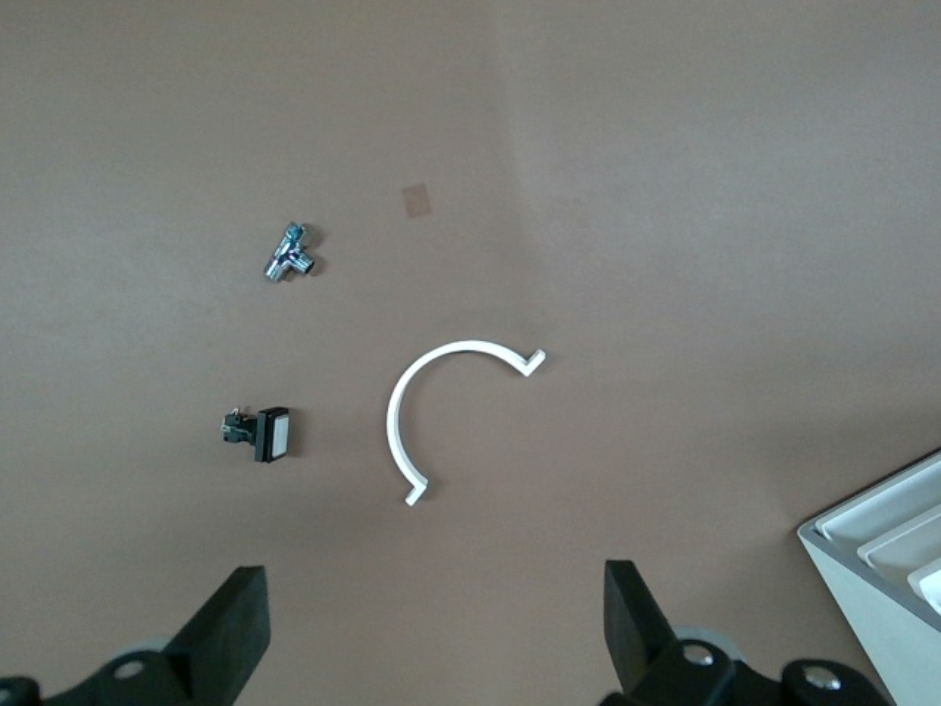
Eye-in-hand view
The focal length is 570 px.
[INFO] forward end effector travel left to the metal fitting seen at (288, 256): 39.3 cm
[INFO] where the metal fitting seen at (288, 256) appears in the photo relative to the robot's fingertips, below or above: above
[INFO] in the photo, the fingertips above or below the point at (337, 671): above
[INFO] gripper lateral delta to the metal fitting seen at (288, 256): 16.9 cm to the left
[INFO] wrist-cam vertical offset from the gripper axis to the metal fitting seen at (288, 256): 12.7 cm up
